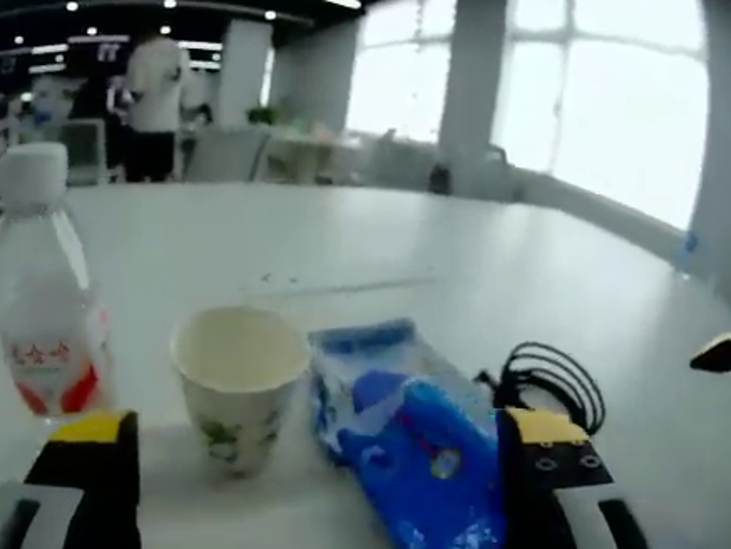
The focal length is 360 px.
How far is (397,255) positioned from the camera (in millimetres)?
561

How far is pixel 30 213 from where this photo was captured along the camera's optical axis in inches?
3.23

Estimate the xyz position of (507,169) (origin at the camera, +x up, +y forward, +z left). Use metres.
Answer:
(0.512, 1.635, -0.727)

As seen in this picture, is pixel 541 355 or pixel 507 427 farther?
pixel 541 355

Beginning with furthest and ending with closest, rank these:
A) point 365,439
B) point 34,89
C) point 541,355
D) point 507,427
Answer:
point 34,89
point 541,355
point 365,439
point 507,427

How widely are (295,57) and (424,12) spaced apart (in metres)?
3.154

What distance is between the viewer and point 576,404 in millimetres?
270

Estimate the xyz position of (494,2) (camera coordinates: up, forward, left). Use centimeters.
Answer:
(231.3, 227.4, -122.7)

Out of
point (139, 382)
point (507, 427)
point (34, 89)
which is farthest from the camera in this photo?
point (34, 89)

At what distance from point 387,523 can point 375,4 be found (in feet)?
16.285

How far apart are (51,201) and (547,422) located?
0.187 metres

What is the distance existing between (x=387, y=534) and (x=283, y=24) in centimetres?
680.8

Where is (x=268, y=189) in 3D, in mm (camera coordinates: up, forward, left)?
(212, 849, 240)

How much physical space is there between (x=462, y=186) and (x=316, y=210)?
3.003 feet

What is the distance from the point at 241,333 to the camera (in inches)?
7.22

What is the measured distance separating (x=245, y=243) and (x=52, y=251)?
40.6cm

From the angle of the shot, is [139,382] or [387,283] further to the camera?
[387,283]

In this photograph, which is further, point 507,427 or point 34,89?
point 34,89

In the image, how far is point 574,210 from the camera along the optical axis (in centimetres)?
214.4

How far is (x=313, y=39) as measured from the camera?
4848 mm

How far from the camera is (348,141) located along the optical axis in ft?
10.583

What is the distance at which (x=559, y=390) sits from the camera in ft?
0.950

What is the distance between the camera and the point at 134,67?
1.615 m
